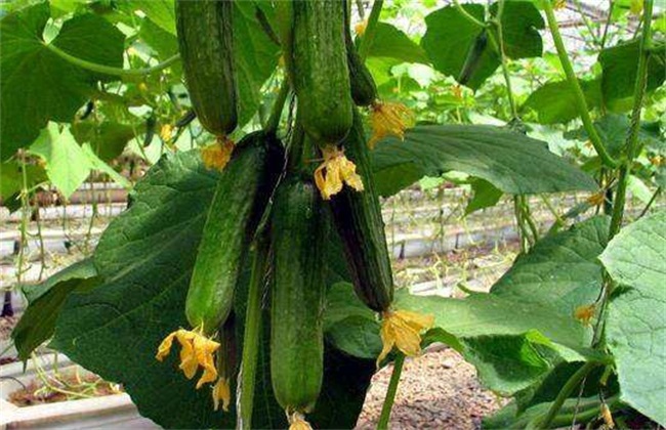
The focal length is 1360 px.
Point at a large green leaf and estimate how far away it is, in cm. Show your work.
Position in the image: (474, 160)
Edge pixels: (372, 152), (591, 178)
Span in pixels = √((591 − 372)² + (178 − 152)²) = 221 px
True span ≈ 16.3 cm
Depth = focal length × true span / span in pixels = 1360 × 16.3 / 221 = 100.3 cm
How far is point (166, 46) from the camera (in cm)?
132.5
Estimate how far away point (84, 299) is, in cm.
95.2
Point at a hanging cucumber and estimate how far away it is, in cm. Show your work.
Position in the image: (297, 298)
Edge pixels: (297, 179), (297, 419)
Span in pixels = 419 − 179 = 240 px
True span ≈ 13.8 cm
Depth = focal length × true span / span in pixels = 1360 × 13.8 / 240 = 78.2 cm
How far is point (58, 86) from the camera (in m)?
1.243
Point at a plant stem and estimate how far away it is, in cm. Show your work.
Position in the image: (109, 68)
Edge pixels: (46, 48), (179, 58)
Span in pixels = √((179 − 46)² + (58 − 48)²) = 133 px
True span ≈ 10.8 cm
Depth = focal length × true span / span in pixels = 1360 × 10.8 / 133 = 110.4 cm
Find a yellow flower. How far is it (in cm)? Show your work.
Position in the image: (192, 353)
Edge pixels: (167, 336), (216, 373)
Span in pixels = √((216 − 167)² + (373 − 336)²) = 61 px
True span ≈ 3.4 cm
Depth = focal length × true span / span in pixels = 1360 × 3.4 / 61 = 75.8 cm
